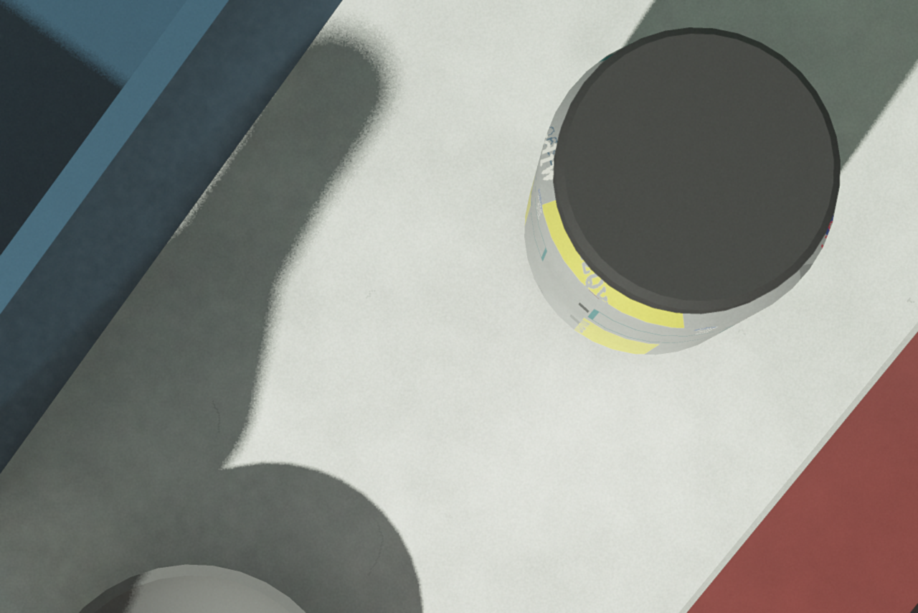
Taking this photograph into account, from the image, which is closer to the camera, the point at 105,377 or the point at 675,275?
the point at 675,275

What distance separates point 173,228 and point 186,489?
77mm

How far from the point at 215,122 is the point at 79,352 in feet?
0.272

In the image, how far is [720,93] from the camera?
468 mm

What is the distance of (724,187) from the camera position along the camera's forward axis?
46.7 cm

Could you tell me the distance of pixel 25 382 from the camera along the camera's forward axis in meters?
0.540

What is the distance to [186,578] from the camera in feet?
1.820

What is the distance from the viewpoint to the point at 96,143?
0.474 metres

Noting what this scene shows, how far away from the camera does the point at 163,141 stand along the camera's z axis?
1.667ft

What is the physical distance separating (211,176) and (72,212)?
0.390ft

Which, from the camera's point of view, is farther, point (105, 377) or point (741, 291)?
point (105, 377)

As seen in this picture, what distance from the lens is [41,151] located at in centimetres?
59.2

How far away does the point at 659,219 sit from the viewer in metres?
0.466

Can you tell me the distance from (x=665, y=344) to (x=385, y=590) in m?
0.115

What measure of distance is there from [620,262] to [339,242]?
147 millimetres

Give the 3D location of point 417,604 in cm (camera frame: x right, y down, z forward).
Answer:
(-1.2, 8.7, 58.3)

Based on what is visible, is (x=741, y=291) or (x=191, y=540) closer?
(x=741, y=291)

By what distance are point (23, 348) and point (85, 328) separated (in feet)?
0.174

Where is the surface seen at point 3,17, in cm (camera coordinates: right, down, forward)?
(-13.6, -8.6, 59.5)

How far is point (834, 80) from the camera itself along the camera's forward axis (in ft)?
1.960

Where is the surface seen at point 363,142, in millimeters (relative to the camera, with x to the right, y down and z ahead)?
(-28, -49, 595)
